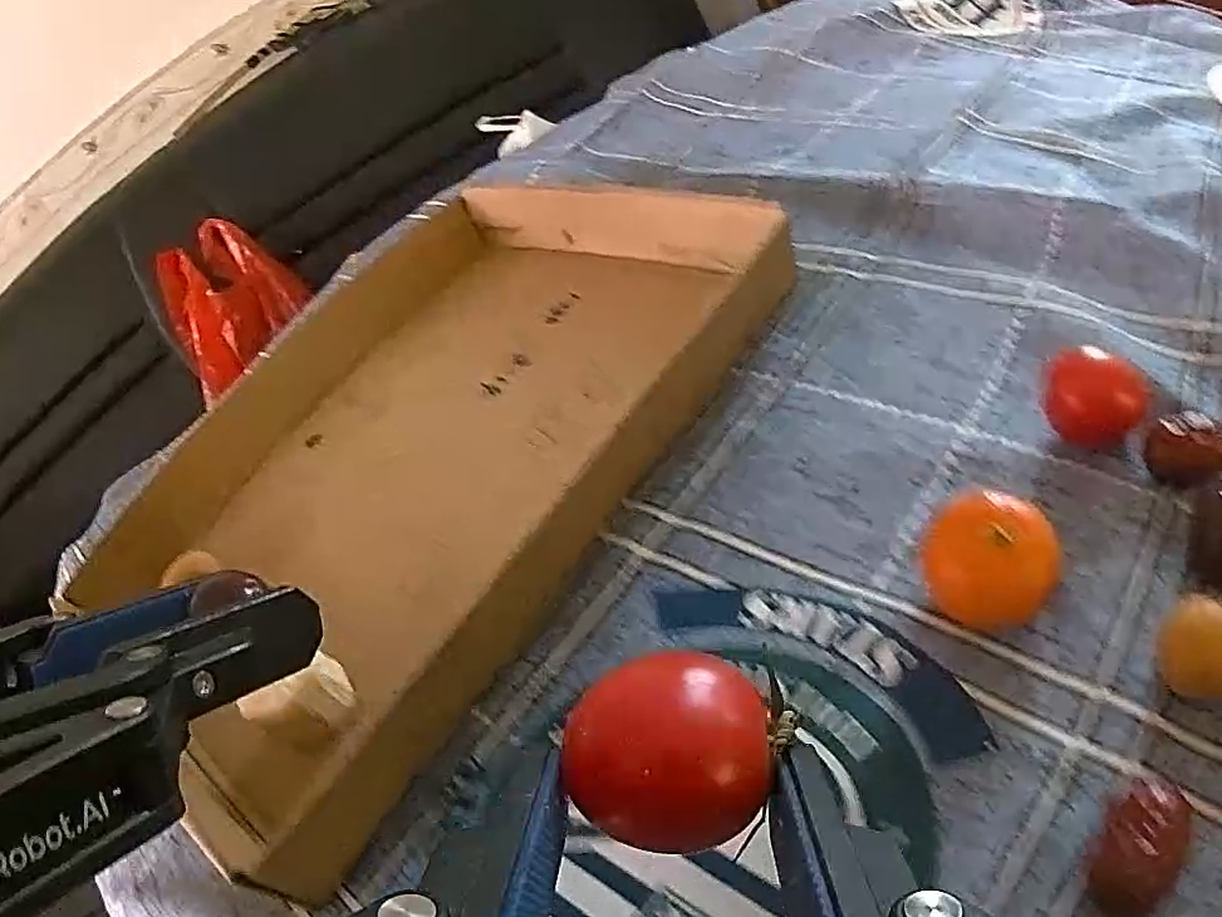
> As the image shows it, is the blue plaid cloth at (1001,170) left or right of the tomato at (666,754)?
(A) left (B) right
B
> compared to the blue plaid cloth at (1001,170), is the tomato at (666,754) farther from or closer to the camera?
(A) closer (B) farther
A
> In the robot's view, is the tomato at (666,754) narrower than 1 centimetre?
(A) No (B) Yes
A
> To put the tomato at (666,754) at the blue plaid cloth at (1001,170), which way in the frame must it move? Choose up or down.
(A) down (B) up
B
